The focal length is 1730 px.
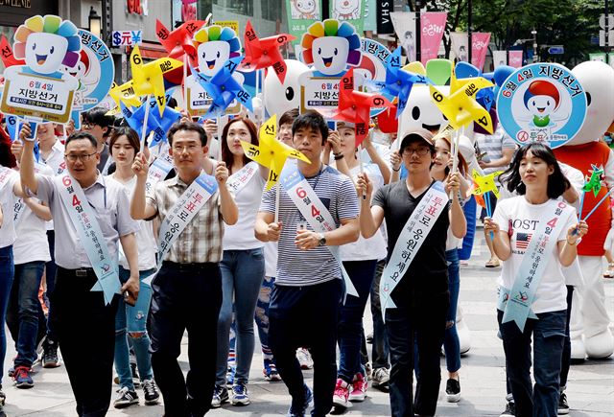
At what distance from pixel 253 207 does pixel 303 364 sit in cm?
220

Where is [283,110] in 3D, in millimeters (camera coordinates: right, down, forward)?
(-205, -852, 15078)

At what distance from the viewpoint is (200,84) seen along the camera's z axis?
42.3 feet

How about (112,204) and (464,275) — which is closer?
(112,204)

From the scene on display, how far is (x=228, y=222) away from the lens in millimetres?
10359

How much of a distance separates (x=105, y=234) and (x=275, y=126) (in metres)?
1.22

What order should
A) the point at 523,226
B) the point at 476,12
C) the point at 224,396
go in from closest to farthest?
1. the point at 523,226
2. the point at 224,396
3. the point at 476,12

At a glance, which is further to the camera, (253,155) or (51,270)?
(51,270)

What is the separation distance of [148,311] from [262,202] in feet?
6.92

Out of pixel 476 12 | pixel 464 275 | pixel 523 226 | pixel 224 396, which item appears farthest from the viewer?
pixel 476 12

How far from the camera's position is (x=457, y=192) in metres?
10.3

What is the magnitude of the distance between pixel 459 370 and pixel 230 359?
1.74 m

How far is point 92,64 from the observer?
12465 mm

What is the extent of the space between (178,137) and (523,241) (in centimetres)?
216

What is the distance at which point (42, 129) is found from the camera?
13942 mm

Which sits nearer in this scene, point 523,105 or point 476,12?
point 523,105

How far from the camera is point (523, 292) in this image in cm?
983

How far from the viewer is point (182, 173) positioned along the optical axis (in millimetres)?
10567

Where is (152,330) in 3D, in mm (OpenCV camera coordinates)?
(-916, 720, 10243)

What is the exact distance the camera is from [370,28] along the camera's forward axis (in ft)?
180

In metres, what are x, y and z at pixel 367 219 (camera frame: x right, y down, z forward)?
(0.36, 0.06, 10.17)

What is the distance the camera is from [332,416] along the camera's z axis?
1147 centimetres

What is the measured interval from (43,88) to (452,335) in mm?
3388
